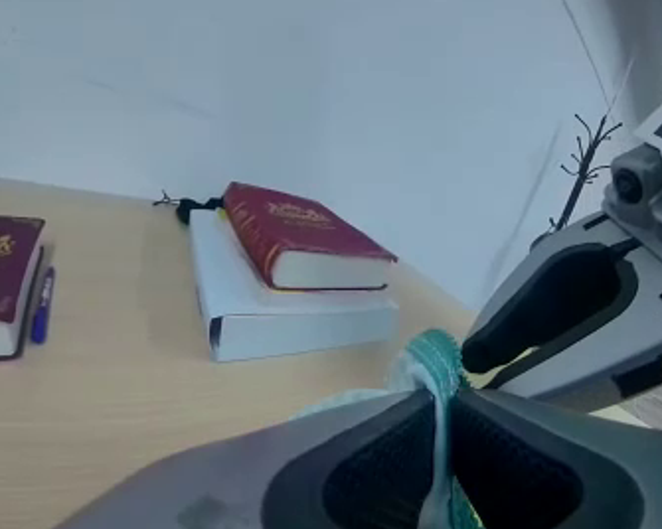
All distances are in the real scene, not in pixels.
the spot at <437, 269> to the spot at <455, 166> dist ... 48.0 centimetres
the spot at <548, 66> distance from the spot at <323, 214> ... 140.0 centimetres
less depth (the spot at <548, 66> vs the spot at <356, 297>) ... the spot at <356, 297>
point-to-point distance the spot at <186, 346>–the spot at <471, 117> ... 112.3 centimetres
